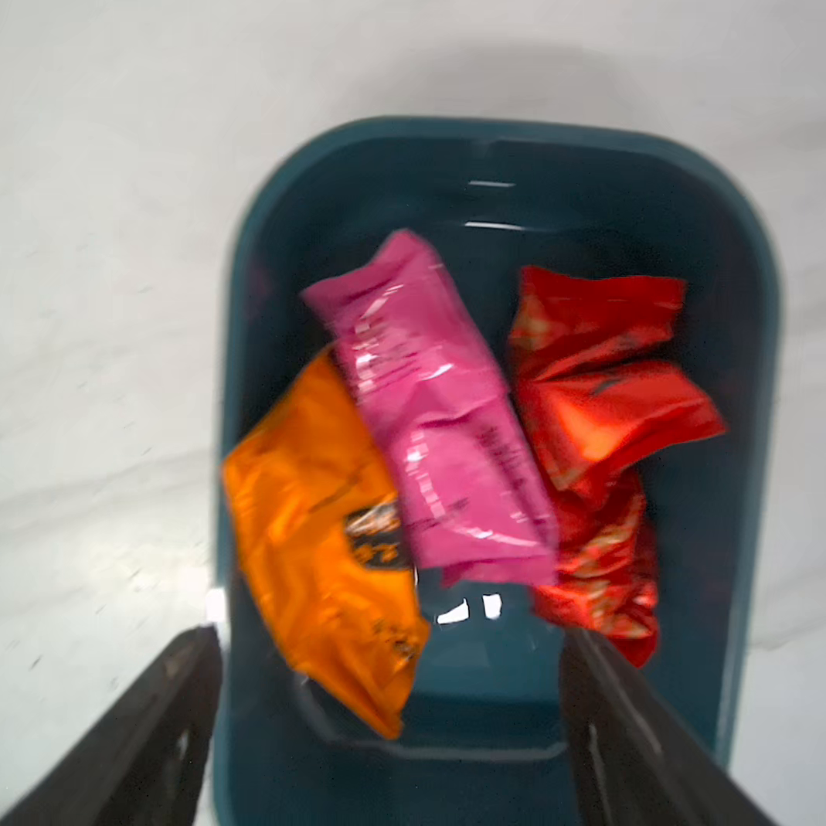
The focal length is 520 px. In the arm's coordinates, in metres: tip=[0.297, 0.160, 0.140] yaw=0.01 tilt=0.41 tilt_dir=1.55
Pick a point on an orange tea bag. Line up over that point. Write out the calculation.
Orange tea bag: at (309, 486)
Going straight down, the gripper lands at: (394, 533)
Offset right in the image: about -0.025 m
Offset up in the image: about 0.014 m
Image right, in the arm's axes = (cos(yaw), sin(yaw)) = (cos(0.01), sin(0.01)) = (1.000, 0.010)
Image up, in the arm's axes = (-sin(yaw), cos(yaw)) = (-0.010, 1.000)
Move = offset right * image right + offset up * image up = -0.025 * (1.000, 0.010) + 0.014 * (-0.010, 1.000) = (-0.025, 0.014) m
Goal = tip + move = (0.297, 0.160) + (-0.025, 0.014) = (0.272, 0.174) m
Length of the move = sqrt((-0.025)^2 + 0.014^2) = 0.029 m
Lined up before the move (within 0.02 m)? 0.029 >= 0.02, so no
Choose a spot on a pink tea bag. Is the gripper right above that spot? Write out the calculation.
Pink tea bag: at (412, 351)
Going straight down, the gripper lands at: (394, 533)
Offset right in the image: about 0.006 m
Offset up in the image: about 0.051 m
Image right, in the arm's axes = (cos(yaw), sin(yaw)) = (cos(0.01), sin(0.01)) = (1.000, 0.010)
Image up, in the arm's axes = (-sin(yaw), cos(yaw)) = (-0.010, 1.000)
Move = offset right * image right + offset up * image up = 0.006 * (1.000, 0.010) + 0.051 * (-0.010, 1.000) = (0.005, 0.051) m
Goal = tip + move = (0.297, 0.160) + (0.005, 0.051) = (0.302, 0.211) m
Length of the move = sqrt(0.005^2 + 0.051^2) = 0.051 m
Lined up (within 0.02 m)? 0.051 >= 0.02, so no
